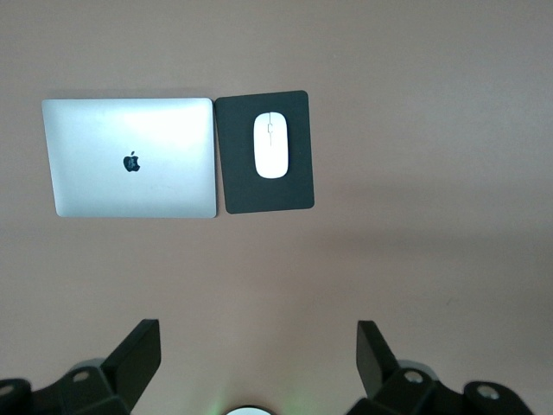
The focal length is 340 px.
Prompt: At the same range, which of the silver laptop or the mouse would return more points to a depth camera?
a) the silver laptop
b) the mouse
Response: a

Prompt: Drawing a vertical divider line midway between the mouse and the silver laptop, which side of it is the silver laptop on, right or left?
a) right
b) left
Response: b

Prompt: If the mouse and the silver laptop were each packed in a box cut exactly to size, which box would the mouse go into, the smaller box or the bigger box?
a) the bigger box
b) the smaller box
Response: b

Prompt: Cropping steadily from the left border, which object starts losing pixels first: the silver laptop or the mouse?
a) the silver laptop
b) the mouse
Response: a

